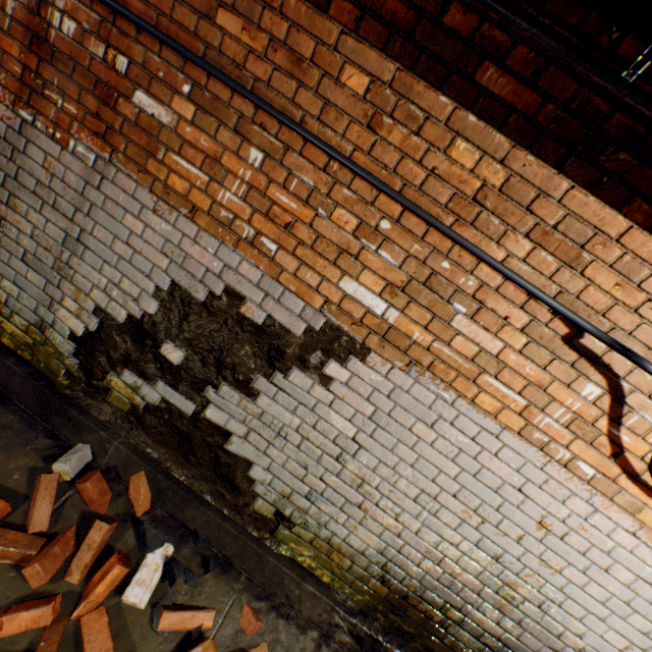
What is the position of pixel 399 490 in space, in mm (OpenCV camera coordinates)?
(468, 1043, 2066)

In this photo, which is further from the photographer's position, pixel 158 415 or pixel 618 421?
pixel 158 415

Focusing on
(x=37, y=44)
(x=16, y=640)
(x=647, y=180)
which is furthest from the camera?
(x=37, y=44)

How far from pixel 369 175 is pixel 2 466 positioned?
2830 millimetres

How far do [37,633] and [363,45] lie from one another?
3.33 m

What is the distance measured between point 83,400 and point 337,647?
8.09 ft

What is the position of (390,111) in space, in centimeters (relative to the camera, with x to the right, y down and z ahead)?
(31, -103, 156)

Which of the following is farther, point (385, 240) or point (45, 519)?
point (45, 519)

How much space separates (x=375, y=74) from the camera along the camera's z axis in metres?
1.52

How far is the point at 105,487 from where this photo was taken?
2158 millimetres

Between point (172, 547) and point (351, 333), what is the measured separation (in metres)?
1.83

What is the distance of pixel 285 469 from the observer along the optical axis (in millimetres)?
2182

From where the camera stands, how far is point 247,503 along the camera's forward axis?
2.28m

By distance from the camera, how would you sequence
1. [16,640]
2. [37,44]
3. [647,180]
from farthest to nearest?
[37,44] > [16,640] > [647,180]

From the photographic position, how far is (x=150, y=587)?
1938 mm

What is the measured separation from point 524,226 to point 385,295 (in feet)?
2.43

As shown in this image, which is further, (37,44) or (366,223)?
(37,44)

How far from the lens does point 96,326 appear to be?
7.24 ft

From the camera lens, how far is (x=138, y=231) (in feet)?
6.68

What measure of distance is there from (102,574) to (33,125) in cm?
273

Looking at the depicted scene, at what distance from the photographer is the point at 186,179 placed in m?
1.90

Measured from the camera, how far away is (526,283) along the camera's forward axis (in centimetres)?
161

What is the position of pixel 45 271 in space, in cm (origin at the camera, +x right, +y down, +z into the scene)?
(-191, -37, 221)
